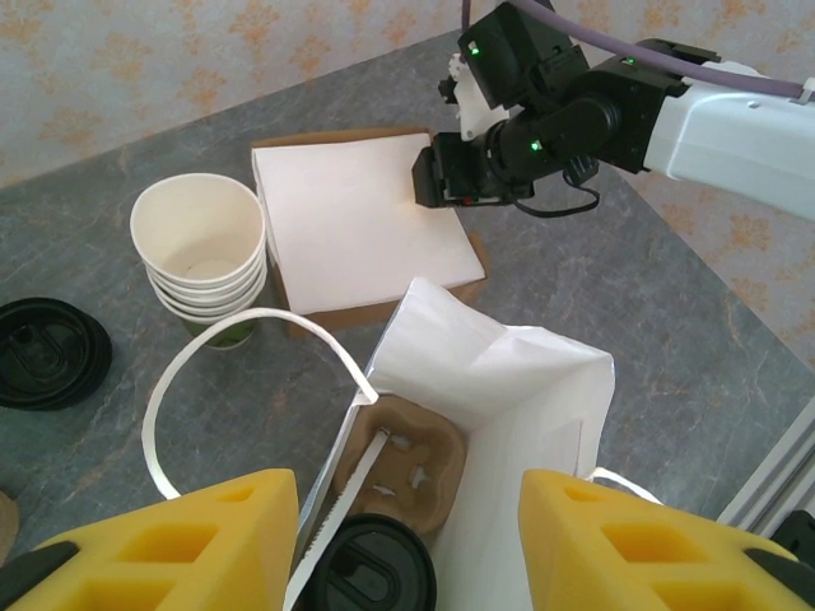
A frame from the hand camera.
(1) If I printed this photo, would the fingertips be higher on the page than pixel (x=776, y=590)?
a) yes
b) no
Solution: a) yes
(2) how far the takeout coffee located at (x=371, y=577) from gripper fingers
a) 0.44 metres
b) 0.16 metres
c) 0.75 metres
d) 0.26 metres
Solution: d) 0.26 metres
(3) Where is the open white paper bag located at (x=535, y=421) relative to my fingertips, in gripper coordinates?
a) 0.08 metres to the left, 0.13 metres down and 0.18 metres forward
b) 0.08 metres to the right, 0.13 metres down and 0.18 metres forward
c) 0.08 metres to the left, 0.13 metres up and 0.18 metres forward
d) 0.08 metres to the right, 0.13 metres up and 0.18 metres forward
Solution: b) 0.08 metres to the right, 0.13 metres down and 0.18 metres forward
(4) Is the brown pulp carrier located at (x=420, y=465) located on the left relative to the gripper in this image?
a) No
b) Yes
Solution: a) No
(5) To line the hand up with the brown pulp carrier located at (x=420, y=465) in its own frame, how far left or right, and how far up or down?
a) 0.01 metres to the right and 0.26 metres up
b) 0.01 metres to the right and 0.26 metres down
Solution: b) 0.01 metres to the right and 0.26 metres down
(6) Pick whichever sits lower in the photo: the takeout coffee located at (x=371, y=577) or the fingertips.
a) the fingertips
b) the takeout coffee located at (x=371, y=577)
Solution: b) the takeout coffee located at (x=371, y=577)
